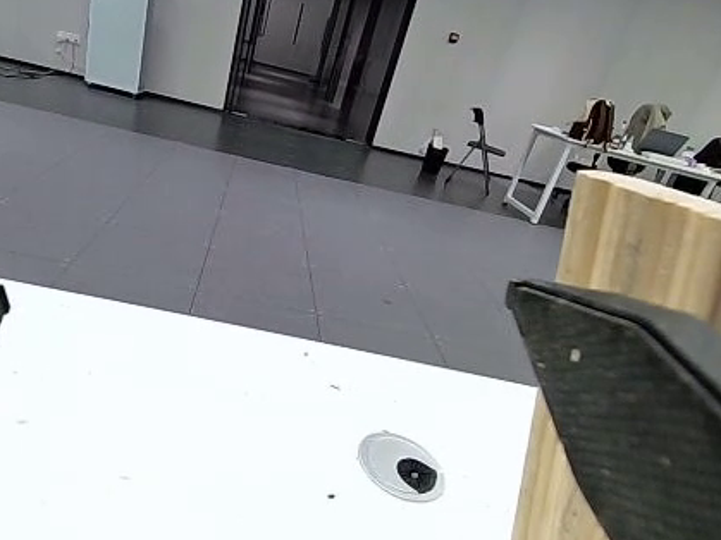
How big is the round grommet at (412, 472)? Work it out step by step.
Actual span: about 6.2 cm
Edge pixels: (361, 447), (442, 488)
Apparent span = sqrt((442 - 361)^2 + (488 - 447)^2) = 91 px
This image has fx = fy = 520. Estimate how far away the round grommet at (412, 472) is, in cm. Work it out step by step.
Depth = focal length * actual span / apparent span = 520 * 6.2 / 91 = 35.4 cm
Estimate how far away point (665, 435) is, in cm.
6.1
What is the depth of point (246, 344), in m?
0.459
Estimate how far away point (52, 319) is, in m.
0.425
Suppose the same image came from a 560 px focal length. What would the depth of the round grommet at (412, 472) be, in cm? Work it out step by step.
Depth = focal length * actual span / apparent span = 560 * 6.2 / 91 = 38.2 cm
